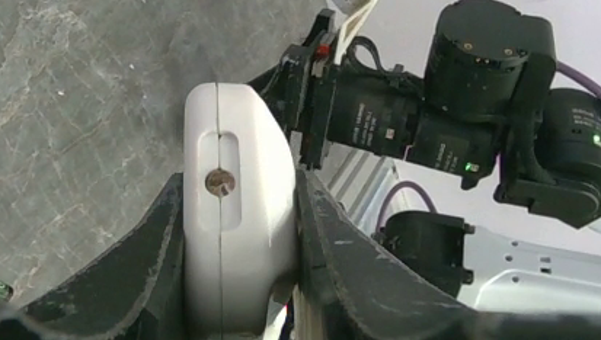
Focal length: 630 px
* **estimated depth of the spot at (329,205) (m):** 0.121
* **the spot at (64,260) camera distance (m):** 0.366
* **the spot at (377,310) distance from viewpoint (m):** 0.076
